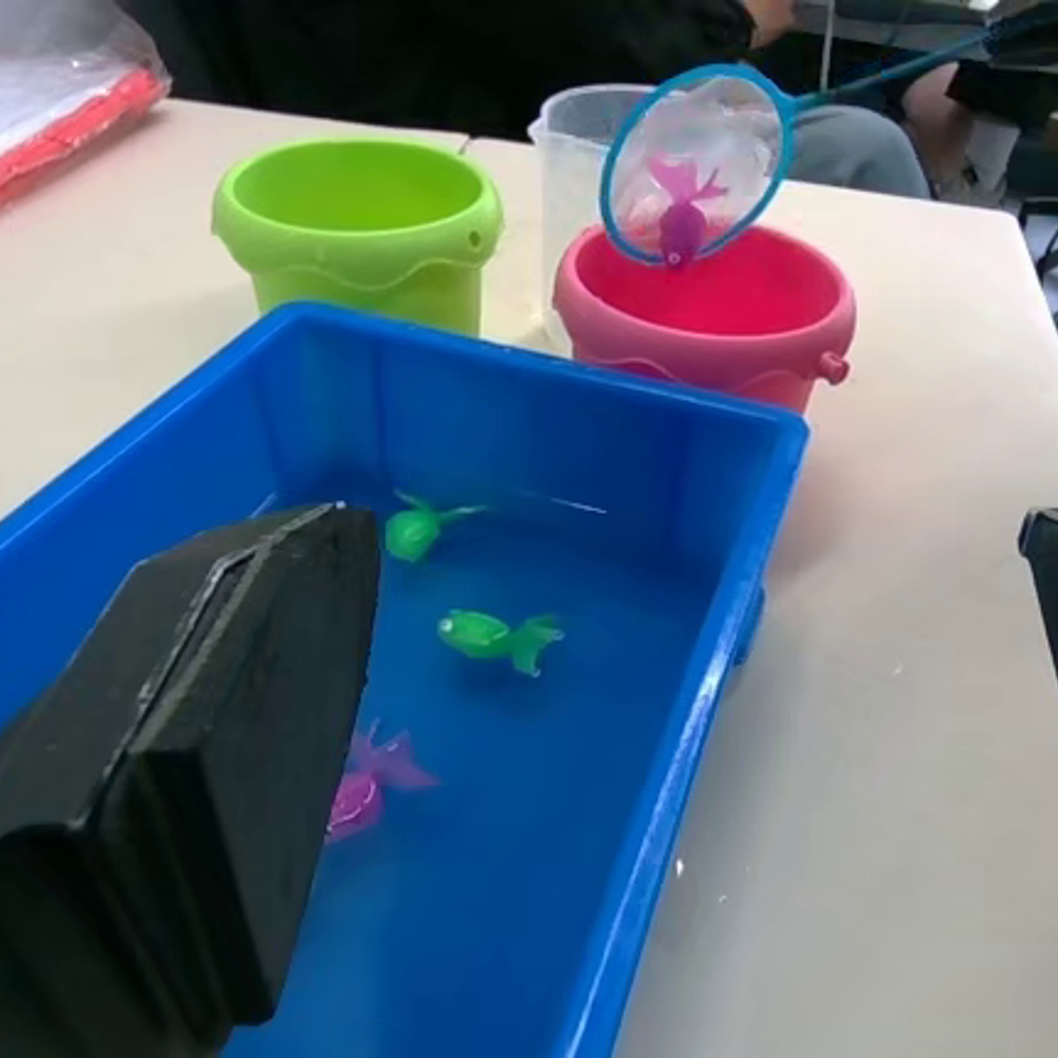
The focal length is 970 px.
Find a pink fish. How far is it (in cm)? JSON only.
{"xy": [683, 200], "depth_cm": 35.5}
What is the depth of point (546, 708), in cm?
28.7
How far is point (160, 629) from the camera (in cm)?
6.4
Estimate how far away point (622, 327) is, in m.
0.324
